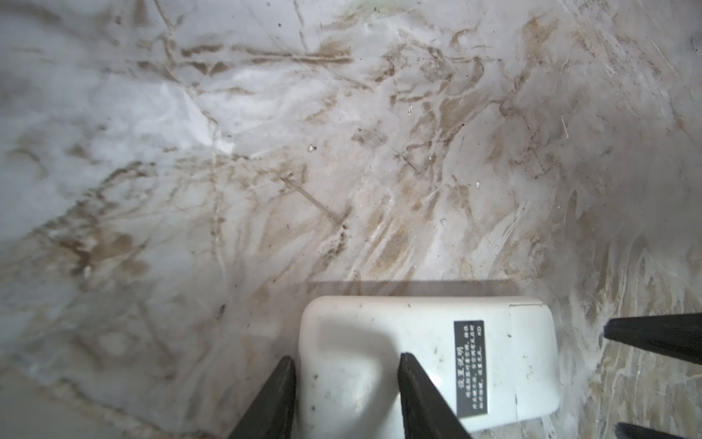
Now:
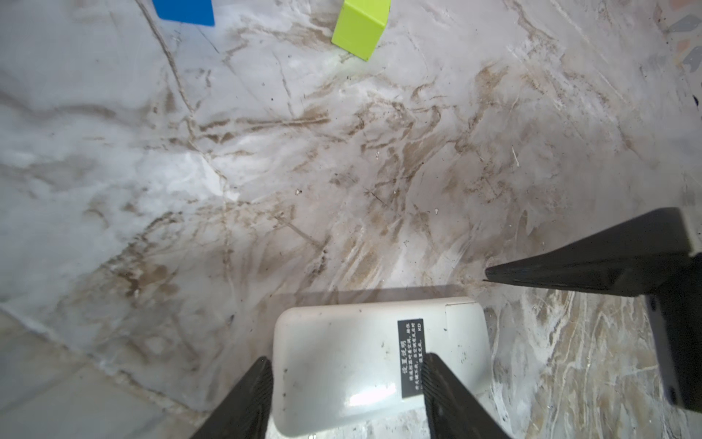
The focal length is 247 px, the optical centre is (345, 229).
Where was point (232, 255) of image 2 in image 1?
[224, 226]
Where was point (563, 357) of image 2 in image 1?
[612, 363]
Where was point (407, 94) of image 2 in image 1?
[445, 38]
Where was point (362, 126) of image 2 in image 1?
[392, 73]
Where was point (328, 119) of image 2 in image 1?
[350, 58]
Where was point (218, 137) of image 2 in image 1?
[207, 67]
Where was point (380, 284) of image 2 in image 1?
[411, 271]
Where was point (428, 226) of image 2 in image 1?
[468, 202]
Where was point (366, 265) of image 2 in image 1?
[394, 246]
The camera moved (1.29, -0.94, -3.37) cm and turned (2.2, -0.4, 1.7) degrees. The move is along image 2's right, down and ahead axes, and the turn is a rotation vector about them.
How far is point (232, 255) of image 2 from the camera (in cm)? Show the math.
Same point in image 1: (224, 226)
Lens distortion: small
Corrected for the turn = (224, 226) rotated by (-2.2, 0.4, -1.7) degrees = (226, 239)
Shift in y = 239 − 255 = -16 px
Pixels from centre = 239 − 229 = 10 px
Depth = (focal length × move down − pixels from centre × move ahead) / shift = (247 × (-0.94) − 10 × (-3.37)) / (-16) = (-232.18 − (-33.7)) / (-16) = -198.48 / (-16) = 12.4 cm
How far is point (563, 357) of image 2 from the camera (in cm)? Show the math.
Same point in image 1: (612, 363)
Lens distortion: small, but non-square pixels can throw off triangulation
Estimated depth ≈ 20.2 cm
